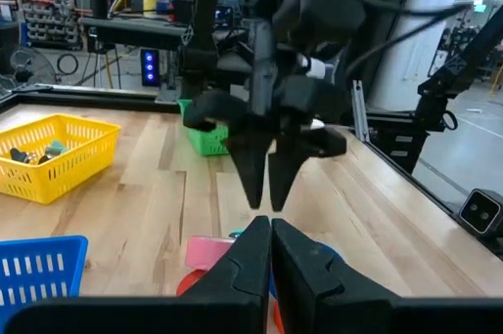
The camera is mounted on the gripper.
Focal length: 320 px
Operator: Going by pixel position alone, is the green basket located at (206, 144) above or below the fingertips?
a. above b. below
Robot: a
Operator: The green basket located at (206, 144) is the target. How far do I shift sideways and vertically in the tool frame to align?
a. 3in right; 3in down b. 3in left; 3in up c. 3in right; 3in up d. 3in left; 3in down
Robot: d
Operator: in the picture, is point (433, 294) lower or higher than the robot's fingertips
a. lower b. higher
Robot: a
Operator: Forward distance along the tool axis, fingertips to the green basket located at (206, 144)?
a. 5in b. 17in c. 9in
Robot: b
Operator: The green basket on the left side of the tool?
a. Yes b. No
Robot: a
